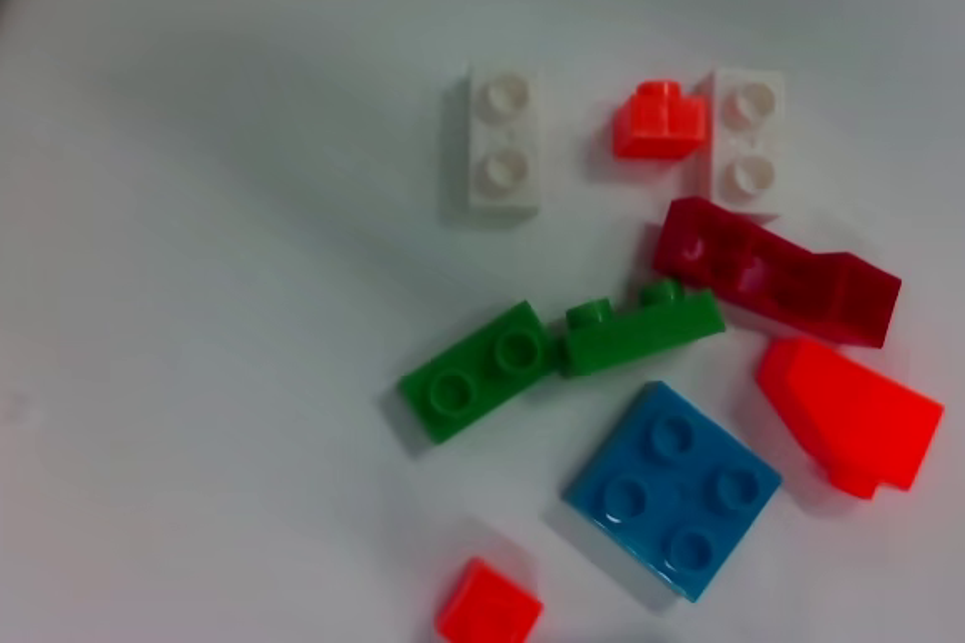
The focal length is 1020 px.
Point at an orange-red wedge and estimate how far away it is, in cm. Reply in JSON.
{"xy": [850, 415], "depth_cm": 20.1}
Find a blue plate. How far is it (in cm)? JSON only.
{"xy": [671, 491], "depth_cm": 20.1}
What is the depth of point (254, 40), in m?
0.219
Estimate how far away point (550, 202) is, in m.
0.217
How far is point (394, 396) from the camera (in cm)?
21.0
